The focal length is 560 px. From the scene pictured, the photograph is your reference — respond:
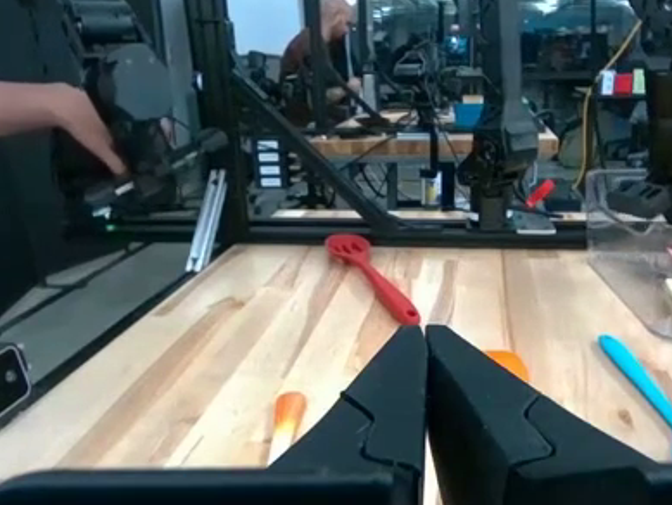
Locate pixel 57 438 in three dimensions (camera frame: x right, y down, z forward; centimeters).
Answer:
(-19.5, 13.1, 40.8)

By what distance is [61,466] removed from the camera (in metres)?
0.378

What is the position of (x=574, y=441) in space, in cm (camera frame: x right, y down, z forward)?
(2.7, 2.2, 6.2)

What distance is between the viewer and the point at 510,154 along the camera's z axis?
2.235 ft

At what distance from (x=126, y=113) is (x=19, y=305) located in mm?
2502

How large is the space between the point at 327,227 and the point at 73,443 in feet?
1.529

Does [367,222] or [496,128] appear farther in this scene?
[367,222]

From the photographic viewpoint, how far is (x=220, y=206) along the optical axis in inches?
30.32

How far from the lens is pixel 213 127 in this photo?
0.766m

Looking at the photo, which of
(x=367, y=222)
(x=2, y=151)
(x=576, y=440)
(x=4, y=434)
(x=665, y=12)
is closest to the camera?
(x=576, y=440)

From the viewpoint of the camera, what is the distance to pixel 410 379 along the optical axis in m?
0.080

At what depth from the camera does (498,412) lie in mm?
70

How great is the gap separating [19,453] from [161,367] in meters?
0.125

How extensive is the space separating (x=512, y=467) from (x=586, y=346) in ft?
1.529

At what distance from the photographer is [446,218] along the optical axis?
79.6 centimetres

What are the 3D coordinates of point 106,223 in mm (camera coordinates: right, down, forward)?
(-348, -43, 885)

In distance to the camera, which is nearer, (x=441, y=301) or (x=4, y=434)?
(x=4, y=434)

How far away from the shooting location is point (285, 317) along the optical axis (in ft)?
1.896

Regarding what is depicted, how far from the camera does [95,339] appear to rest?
21.86 inches

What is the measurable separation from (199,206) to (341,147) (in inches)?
37.48

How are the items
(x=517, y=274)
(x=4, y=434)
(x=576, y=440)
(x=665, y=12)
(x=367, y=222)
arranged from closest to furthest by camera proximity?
1. (x=576, y=440)
2. (x=4, y=434)
3. (x=665, y=12)
4. (x=517, y=274)
5. (x=367, y=222)

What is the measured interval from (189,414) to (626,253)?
17.57 inches
